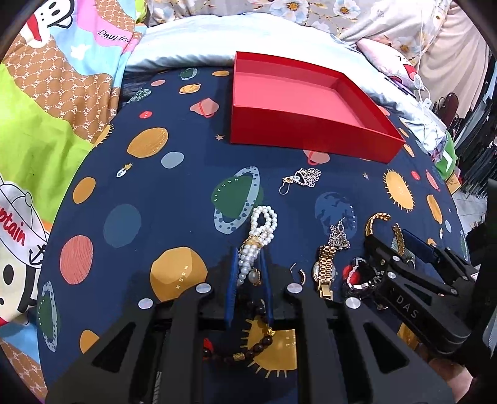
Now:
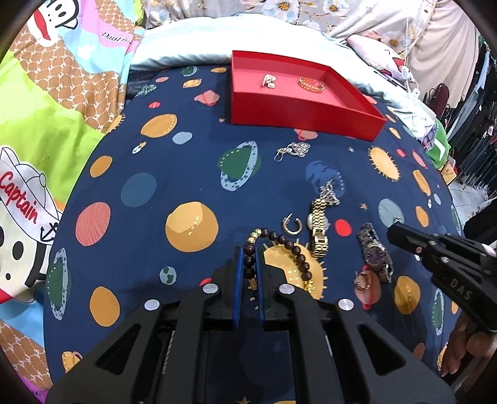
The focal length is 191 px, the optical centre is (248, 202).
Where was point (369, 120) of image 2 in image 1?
[388, 142]
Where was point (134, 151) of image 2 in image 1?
[118, 175]
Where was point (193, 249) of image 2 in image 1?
hidden
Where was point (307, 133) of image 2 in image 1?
[319, 155]
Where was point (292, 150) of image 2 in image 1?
[300, 178]
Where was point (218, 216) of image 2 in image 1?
[210, 267]
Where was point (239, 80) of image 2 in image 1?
[241, 89]
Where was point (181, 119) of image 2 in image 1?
[173, 135]
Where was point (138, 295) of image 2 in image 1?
hidden
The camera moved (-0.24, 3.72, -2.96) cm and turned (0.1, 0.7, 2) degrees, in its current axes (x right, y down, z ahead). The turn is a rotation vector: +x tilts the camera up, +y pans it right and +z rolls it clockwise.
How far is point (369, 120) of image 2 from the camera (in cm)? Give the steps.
In image 1: (388, 142)
Lens distortion: too large to triangulate
Estimated depth ≈ 22.7 cm
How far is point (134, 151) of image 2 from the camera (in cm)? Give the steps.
In image 1: (118, 175)
Lens distortion: too large to triangulate
Estimated depth ≈ 19.4 cm
